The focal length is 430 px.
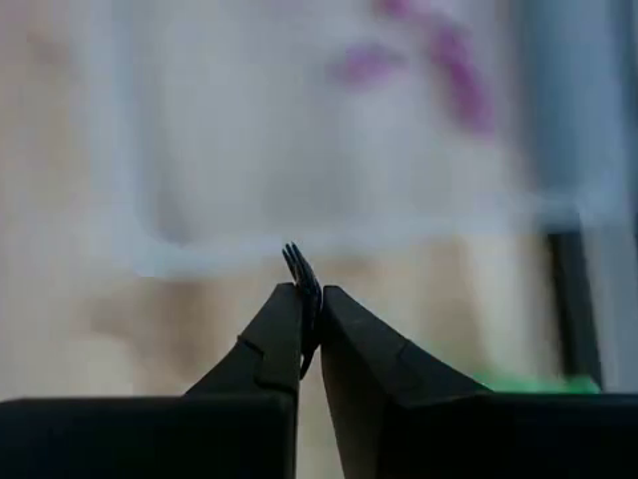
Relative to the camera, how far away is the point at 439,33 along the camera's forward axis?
10.68 inches

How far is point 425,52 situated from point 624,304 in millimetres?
222

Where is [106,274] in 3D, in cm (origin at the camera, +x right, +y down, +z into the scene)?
(-11.5, 1.9, 22.4)

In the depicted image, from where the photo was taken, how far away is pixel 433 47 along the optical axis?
10.65 inches

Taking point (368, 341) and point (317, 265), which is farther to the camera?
point (317, 265)

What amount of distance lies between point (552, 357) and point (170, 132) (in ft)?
0.936

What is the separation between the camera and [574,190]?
0.970ft

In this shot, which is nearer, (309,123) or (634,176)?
(309,123)

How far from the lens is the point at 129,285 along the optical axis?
0.228m

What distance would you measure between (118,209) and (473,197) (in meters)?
0.214

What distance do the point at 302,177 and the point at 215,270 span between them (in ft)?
0.240

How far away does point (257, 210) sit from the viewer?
0.246 m

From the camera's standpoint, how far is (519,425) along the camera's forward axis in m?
0.037

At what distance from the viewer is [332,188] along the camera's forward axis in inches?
10.15

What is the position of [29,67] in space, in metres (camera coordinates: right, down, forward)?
(-0.150, -0.090, 0.209)

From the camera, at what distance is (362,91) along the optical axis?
0.260 meters

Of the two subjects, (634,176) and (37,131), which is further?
(634,176)

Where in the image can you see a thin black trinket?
(303, 273)
